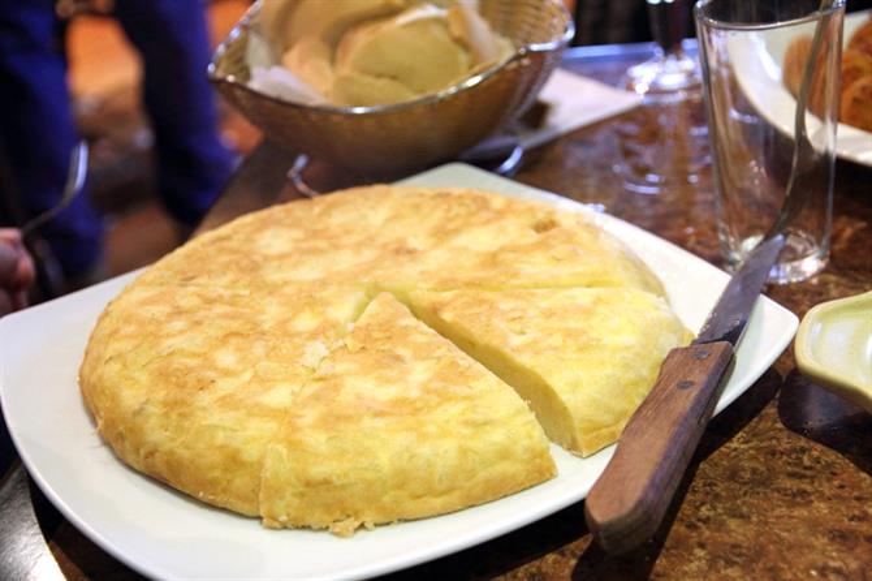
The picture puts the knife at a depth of 0.617 m.
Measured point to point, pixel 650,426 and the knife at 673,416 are 0.012 m apart.
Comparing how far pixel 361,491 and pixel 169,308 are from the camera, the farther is pixel 169,308.
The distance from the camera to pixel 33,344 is 0.788 m.
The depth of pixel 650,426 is 0.612 m.
